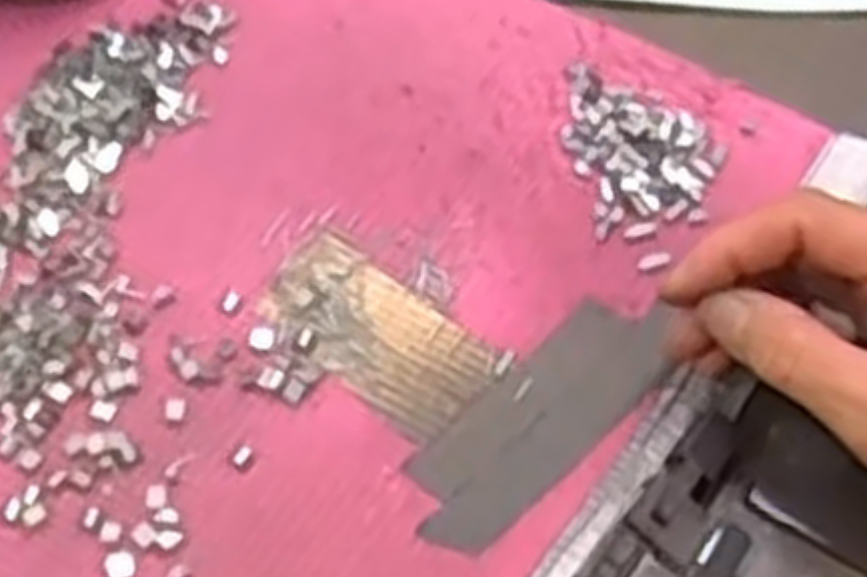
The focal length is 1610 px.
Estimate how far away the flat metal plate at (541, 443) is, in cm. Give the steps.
Edges: (420, 536), (666, 305)
Real span ≈ 9.6 cm
Span in pixels = √((666 - 420)² + (536 - 305)²) = 337 px
Depth = focal length × real span / span in pixels = 1610 × 9.6 / 337 = 45.9 cm
